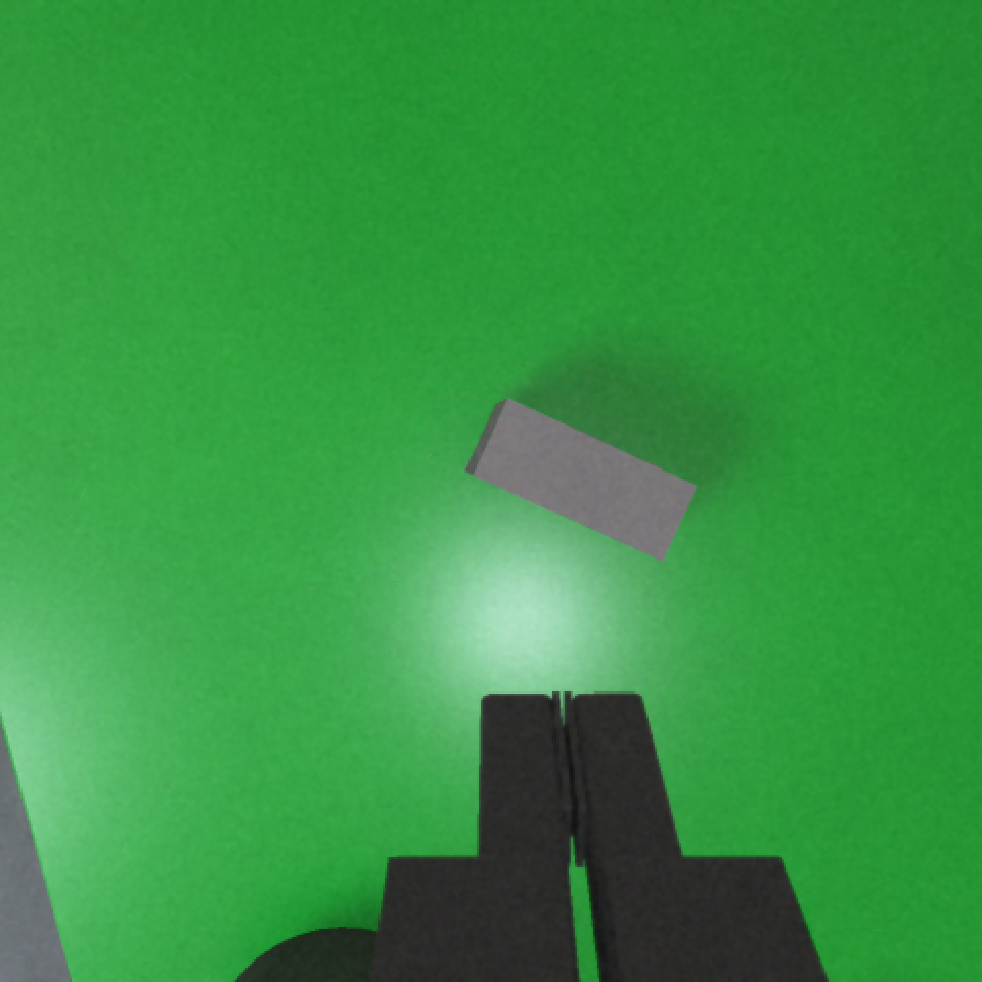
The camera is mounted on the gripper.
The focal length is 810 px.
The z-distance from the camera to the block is 27.7 centimeters.
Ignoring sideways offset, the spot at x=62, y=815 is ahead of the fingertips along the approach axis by 12.1 centimeters.
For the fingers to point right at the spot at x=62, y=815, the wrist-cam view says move down.
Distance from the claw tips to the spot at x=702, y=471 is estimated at 21.0 centimeters.
